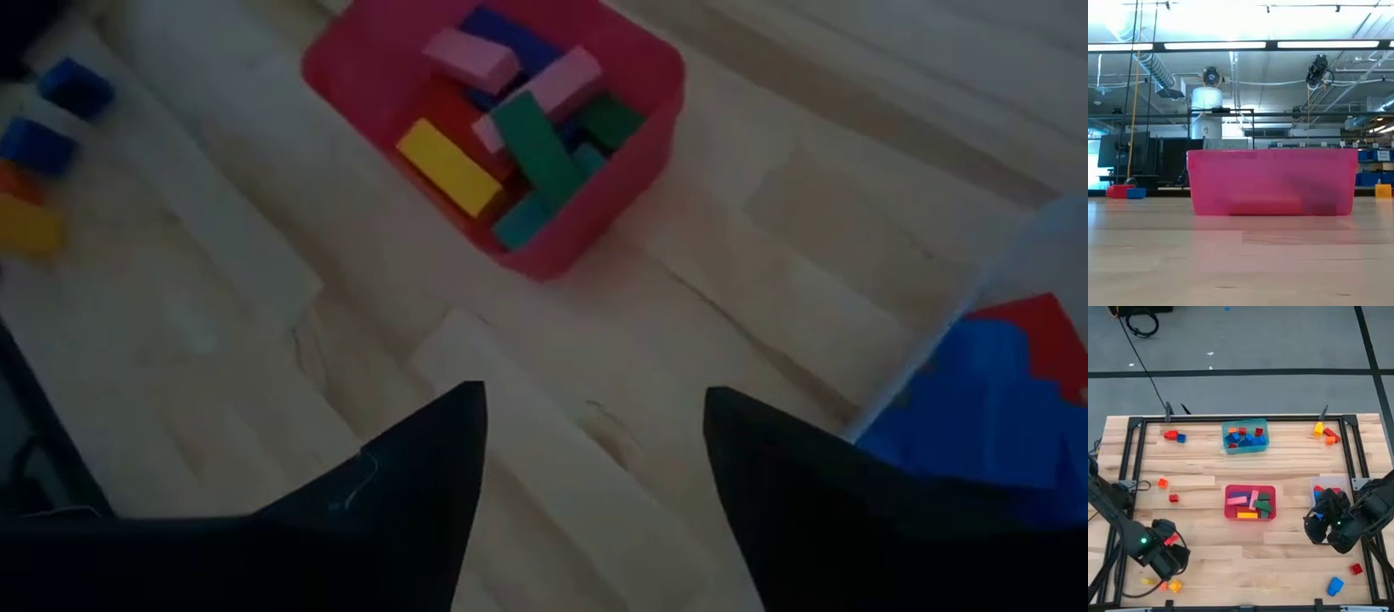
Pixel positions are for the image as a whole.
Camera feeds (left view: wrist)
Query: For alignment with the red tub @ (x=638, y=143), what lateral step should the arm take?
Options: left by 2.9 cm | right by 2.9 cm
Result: right by 2.9 cm
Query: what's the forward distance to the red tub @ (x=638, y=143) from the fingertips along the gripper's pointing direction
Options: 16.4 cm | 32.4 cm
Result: 16.4 cm
